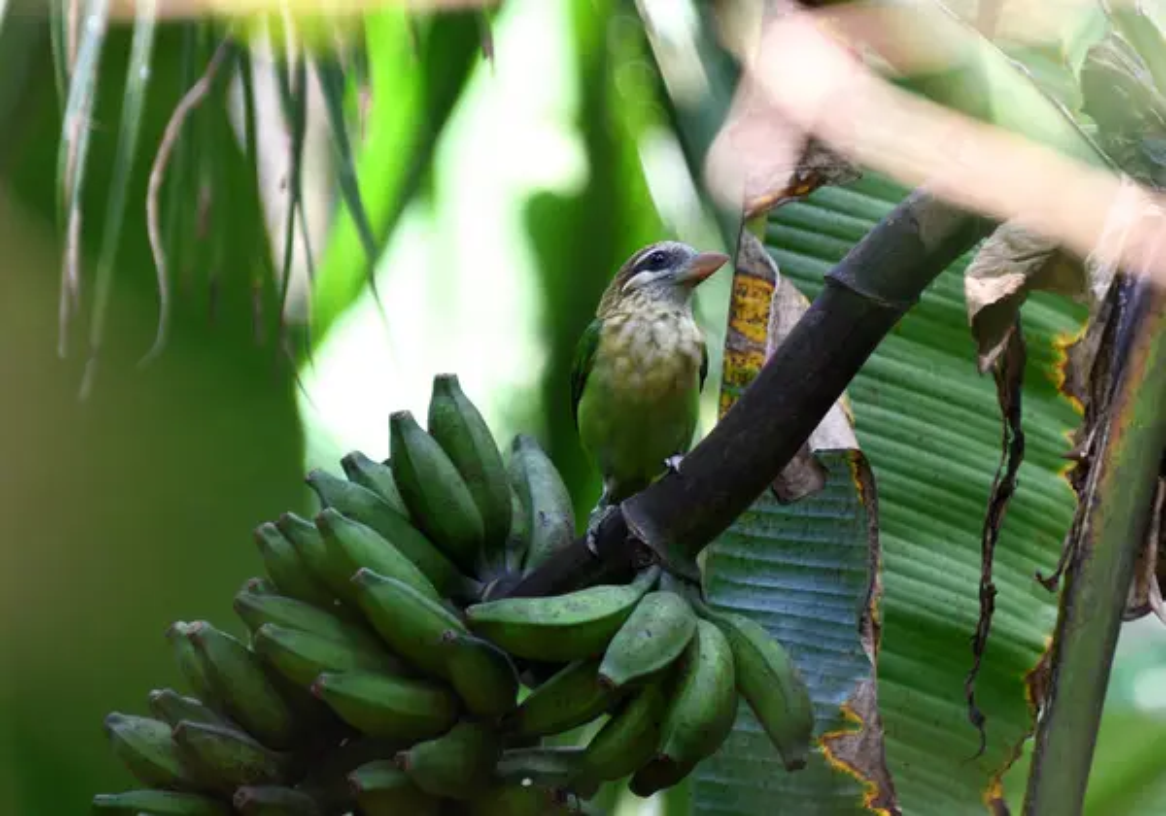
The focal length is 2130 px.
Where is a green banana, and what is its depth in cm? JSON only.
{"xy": [560, 620], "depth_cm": 101.8}
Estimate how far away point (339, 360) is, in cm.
149.2
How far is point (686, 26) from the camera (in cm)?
146.3
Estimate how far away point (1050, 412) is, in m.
1.516
